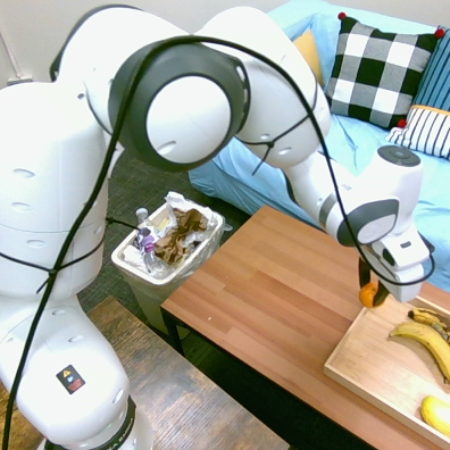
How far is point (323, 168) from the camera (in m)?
0.745
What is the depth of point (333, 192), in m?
0.712
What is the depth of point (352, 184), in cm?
70.8
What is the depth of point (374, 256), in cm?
85.6
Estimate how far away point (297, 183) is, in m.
0.745
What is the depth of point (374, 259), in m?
0.860
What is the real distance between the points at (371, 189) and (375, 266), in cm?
22.0
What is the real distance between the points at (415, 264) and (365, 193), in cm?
18.2
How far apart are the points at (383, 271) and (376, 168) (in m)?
0.223
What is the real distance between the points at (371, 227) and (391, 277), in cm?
17.0
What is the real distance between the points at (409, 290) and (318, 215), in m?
0.223
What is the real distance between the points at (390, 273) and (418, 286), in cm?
5.4
